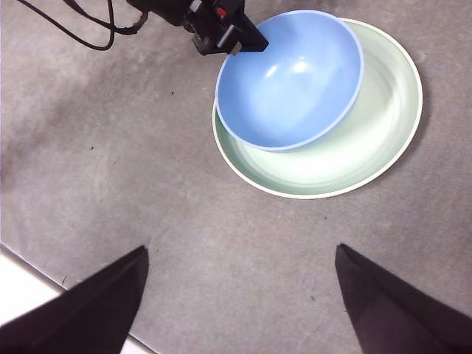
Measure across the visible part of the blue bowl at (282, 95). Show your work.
True span ≈ 14.3 cm
Edge pixels: (235, 138), (345, 25)
Span in the image = √((345 − 235)² + (138 − 25)²) = 158 px
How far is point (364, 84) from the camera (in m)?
0.34
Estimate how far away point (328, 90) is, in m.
0.34
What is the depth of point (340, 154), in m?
0.32
